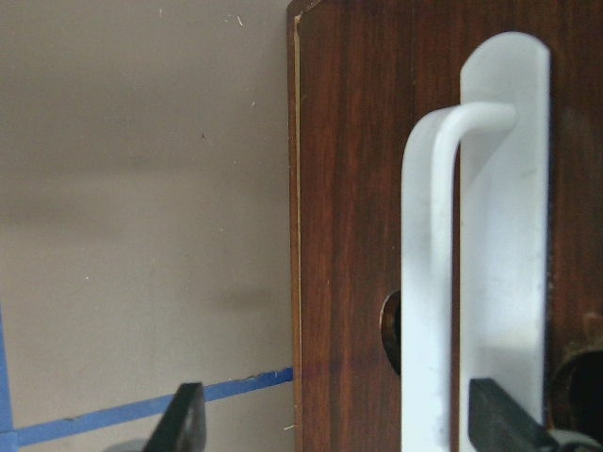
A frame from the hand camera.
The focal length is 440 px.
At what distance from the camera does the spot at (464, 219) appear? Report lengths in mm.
139 mm from the camera.
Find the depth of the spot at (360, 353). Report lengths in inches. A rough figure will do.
8 in, roughly.
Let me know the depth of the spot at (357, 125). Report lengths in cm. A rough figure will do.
I'd estimate 21 cm.
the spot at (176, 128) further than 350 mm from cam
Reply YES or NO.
NO
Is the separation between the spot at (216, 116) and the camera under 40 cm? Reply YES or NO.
YES
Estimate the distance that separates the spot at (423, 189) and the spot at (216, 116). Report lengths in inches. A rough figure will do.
Roughly 7 in in a straight line.
